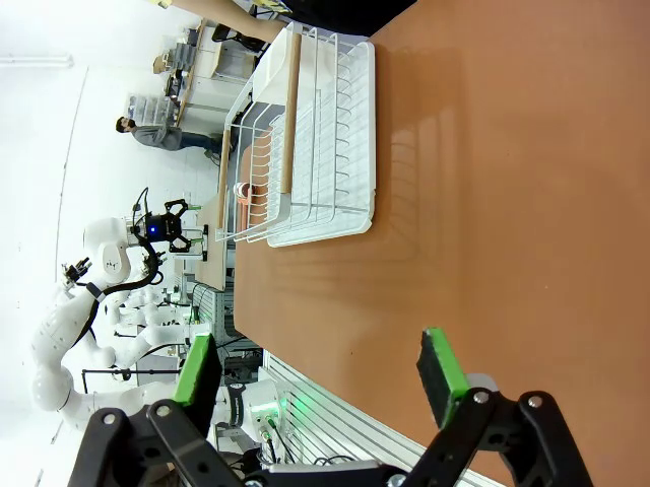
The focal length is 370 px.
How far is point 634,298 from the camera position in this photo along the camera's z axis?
208 mm

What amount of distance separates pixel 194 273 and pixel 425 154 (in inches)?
88.80

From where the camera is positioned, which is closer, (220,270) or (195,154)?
(220,270)

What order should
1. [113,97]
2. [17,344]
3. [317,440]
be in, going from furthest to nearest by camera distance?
[113,97], [17,344], [317,440]

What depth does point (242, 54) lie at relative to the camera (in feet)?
10.39

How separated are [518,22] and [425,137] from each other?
0.20 metres

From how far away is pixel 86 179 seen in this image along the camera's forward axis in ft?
9.30

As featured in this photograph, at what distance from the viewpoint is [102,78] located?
2.88 meters

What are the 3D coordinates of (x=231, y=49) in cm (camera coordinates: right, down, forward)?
(-91.7, -195.5, 311.7)

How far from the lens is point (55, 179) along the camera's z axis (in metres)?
2.69

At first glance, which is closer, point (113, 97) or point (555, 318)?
point (555, 318)

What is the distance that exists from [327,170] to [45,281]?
319.9cm

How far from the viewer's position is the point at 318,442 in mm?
778

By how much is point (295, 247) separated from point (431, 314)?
1.507 ft

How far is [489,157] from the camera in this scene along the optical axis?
358 mm

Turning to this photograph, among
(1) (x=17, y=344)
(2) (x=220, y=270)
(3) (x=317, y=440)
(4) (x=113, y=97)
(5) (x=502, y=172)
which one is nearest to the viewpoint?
(5) (x=502, y=172)

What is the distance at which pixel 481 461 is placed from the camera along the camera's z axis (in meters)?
0.32

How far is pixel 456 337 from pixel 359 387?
22.2 centimetres

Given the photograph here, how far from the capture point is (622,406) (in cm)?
20.1

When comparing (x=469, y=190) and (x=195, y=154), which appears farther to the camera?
(x=195, y=154)

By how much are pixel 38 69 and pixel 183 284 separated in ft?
9.08

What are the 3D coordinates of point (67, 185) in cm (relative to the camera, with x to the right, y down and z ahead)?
(-236.3, -60.0, 274.9)

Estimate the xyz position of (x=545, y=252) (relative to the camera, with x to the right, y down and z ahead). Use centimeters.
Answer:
(19.8, 0.1, 29.1)
